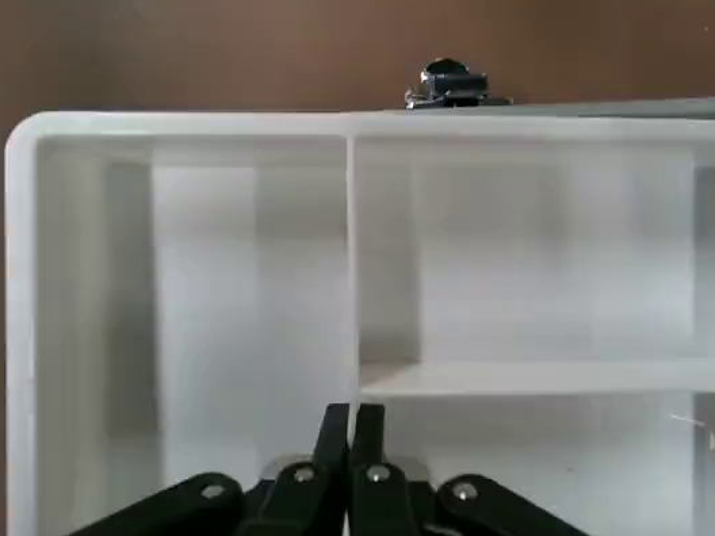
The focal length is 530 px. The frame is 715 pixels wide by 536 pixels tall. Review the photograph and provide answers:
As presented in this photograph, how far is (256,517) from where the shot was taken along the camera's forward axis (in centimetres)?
9.2

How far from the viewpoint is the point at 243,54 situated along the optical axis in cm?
28.1

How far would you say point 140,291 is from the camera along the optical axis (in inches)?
6.50

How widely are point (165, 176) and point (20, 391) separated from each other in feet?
0.230

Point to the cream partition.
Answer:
(493, 272)

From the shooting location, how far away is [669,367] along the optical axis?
6.40 inches

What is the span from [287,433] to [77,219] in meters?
0.089

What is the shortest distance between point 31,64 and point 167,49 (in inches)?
2.83

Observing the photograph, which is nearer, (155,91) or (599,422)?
(599,422)

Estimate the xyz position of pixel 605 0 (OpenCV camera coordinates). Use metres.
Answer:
(0.135, -0.146, 0.276)

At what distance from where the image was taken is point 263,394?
16.8 cm

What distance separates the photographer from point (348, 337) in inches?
6.56

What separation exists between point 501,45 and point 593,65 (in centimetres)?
5.1

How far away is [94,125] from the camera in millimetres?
137

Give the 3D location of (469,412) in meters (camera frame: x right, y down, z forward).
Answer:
(0.036, 0.046, 0.167)

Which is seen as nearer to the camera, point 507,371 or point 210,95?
point 507,371

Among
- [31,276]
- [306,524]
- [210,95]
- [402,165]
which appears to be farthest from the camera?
[210,95]

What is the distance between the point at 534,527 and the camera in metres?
0.091
